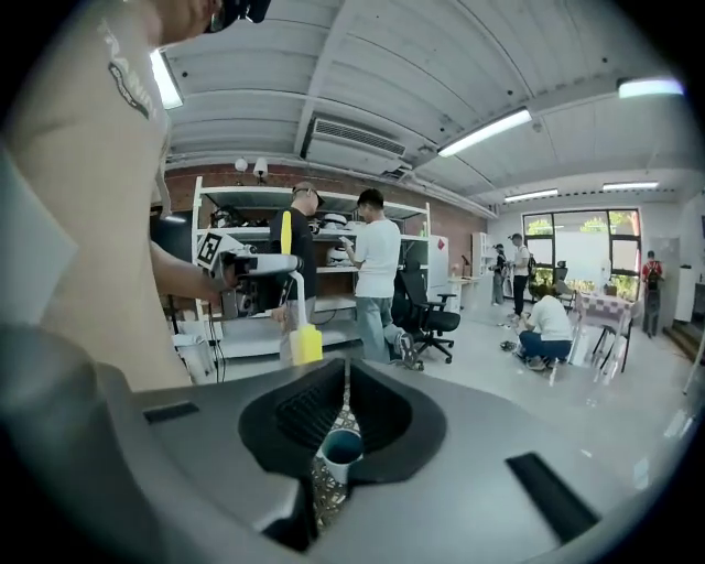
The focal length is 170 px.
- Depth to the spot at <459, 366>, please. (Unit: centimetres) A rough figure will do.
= 147
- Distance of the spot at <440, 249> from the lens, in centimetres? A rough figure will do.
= 252
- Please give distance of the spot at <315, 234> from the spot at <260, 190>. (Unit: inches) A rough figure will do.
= 29
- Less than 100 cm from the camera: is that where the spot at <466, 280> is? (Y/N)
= N.
